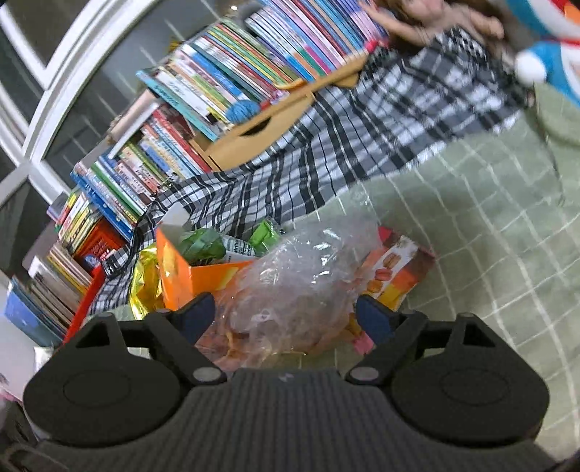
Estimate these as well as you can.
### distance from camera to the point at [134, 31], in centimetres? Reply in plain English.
The picture puts the point at [134, 31] at a depth of 55.8 centimeters.

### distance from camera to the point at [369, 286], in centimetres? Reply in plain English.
The picture puts the point at [369, 286] at a depth of 17.9 centimeters.

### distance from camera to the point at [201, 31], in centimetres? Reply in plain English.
The picture puts the point at [201, 31] at a depth of 43.7 centimeters.

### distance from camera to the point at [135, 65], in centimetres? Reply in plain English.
The picture puts the point at [135, 65] at a depth of 63.7 centimeters.

